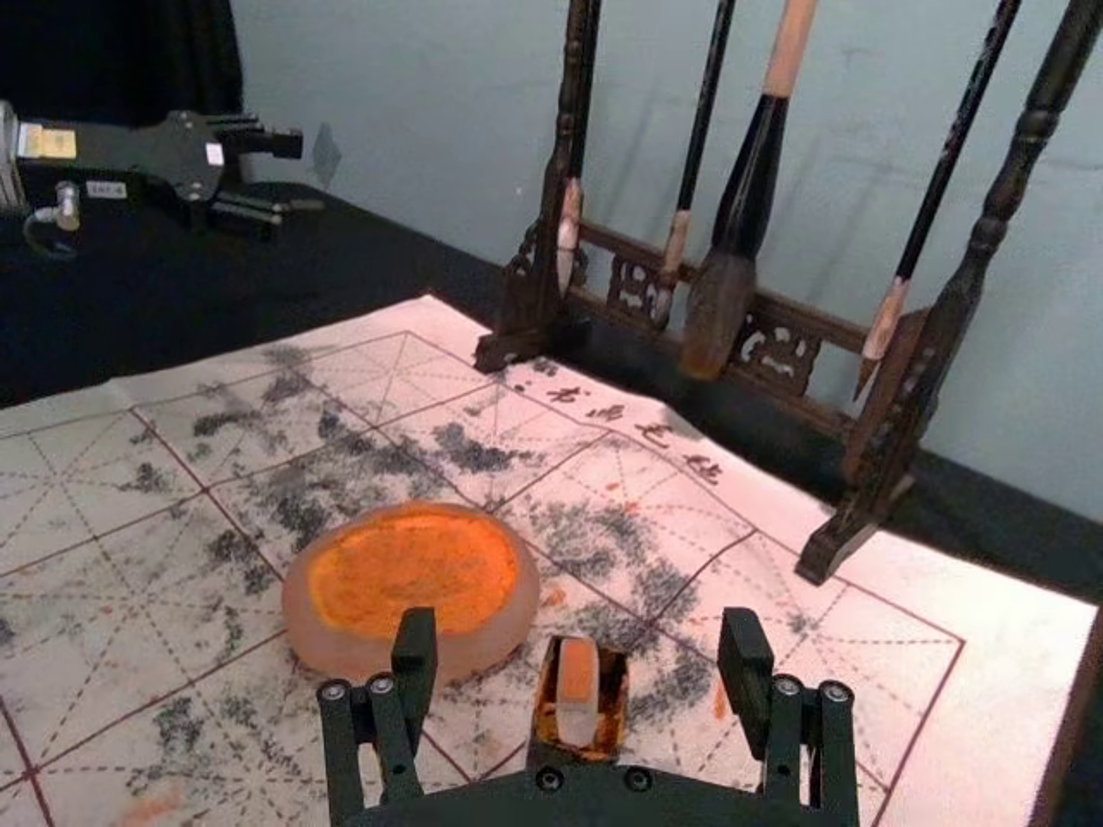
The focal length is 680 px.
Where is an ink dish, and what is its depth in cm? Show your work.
Location: (417, 584)
Edges: (284, 584), (538, 600)
Apparent size = sqrt((538 - 284)**2 + (600 - 584)**2) = 255 px
Real size ~ 10.3 cm
Depth = focal length * real size / apparent size = 680 * 10.3 / 255 = 27.5 cm
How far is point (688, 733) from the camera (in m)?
0.244
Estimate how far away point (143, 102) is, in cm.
85.1
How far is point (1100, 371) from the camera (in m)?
0.363
